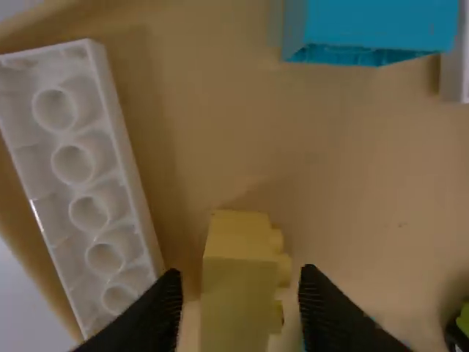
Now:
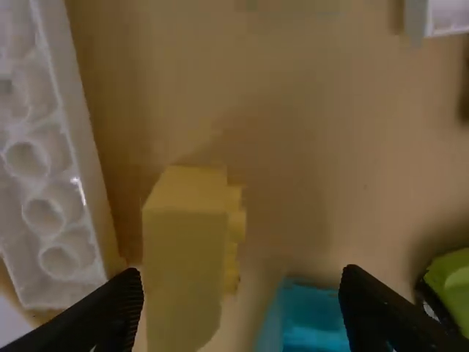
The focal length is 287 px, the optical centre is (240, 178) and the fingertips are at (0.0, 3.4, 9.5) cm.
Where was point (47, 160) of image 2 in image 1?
[107, 210]
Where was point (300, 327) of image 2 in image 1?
out of view
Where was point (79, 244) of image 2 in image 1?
[137, 283]
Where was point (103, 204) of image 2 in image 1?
[157, 245]
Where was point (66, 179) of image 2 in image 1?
[125, 224]
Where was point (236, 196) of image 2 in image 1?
[279, 240]
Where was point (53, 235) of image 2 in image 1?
[112, 275]
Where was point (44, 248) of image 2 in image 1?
[105, 289]
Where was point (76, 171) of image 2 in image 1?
[135, 218]
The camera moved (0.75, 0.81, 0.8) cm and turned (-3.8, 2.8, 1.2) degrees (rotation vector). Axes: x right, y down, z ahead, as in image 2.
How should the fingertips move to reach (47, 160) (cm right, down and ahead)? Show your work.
Same point in image 1: (107, 210)
Lens distortion: small
With the camera's turn undone = (107, 210) rotated by (3.8, -2.8, -1.2) degrees = (91, 194)
Disparity in x = 91 - 47 = 44 px
Pixels from centre = 91 - 240 = -149 px
Depth = (focal length × move right - pixels from centre × move ahead) / disparity = (287 × 0.75 - (-149) × 0.8) / 44 = (215.25 - (-119.2)) / 44 = 334.45 / 44 = 7.6 cm
Right of the camera = (x - centre x) × depth / focal length = (47 - 240) × 7.6 / 287 = -5.1 cm
Down from the camera = (y - centre y) × depth / focal length = (160 - 178) × 7.6 / 287 = -0.5 cm
From the fingertips = (right, down, depth) - fingertips = (-5.1, -0.5, 7.6) - (0.0, 3.4, 9.5) = (-5.1, -3.9, -1.9) cm
Between the fingers? no
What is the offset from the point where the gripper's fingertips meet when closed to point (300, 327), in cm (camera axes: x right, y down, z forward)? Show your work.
Same point in image 1: out of view, so can't triangulate
Depth by eye ≈ 9.6 cm
Right of the camera = (x - centre x) × depth / focal length = (300 - 240) × 9.6 / 287 = 2.0 cm
Down from the camera = (y - centre y) × depth / focal length = (327 - 178) × 9.6 / 287 = 5.0 cm
From the fingertips = (right, down, depth) - fingertips = (2.0, 5.0, 9.6) - (0.0, 3.4, 9.5) = (2.0, 1.6, 0.1) cm
Between the fingers? maybe
